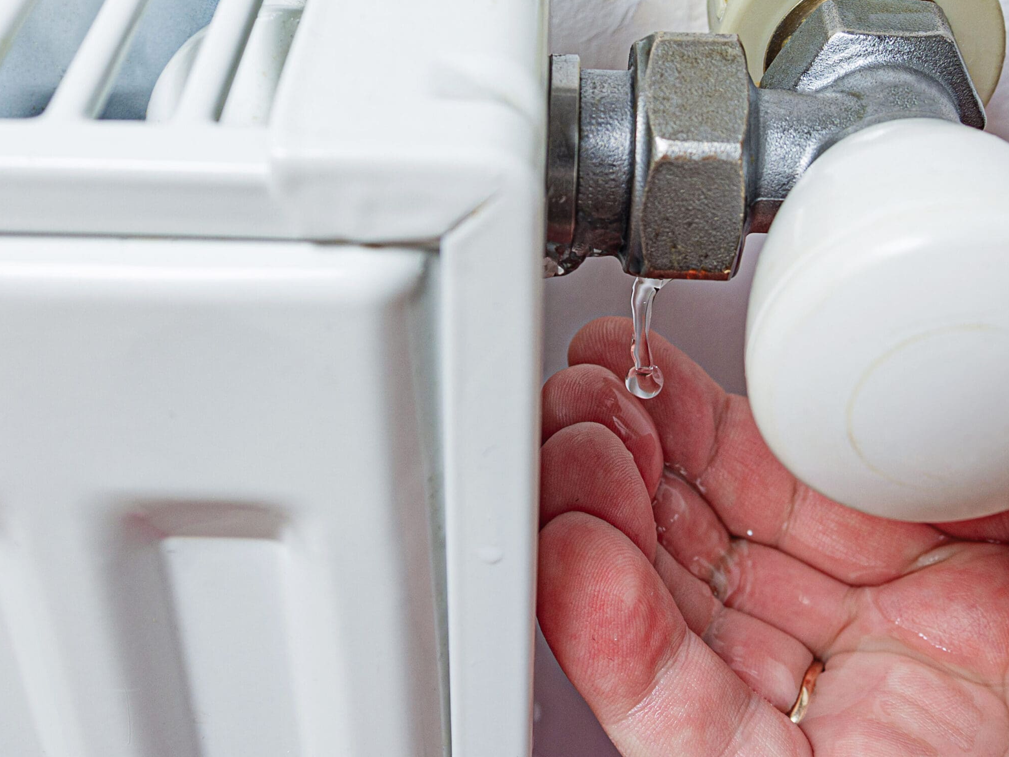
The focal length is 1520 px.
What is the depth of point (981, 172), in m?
0.158
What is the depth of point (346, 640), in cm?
17.5
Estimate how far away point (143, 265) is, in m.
0.151
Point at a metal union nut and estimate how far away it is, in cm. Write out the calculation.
Position in the image: (689, 157)
Endpoints: (683, 275), (696, 36)
Span in the image = √((696 - 683)² + (275 - 36)²) = 239 px
Actual span ≈ 2.9 cm
Distance = focal length · actual span / span in the image = 1520 · 2.9 / 239 = 18.4 cm
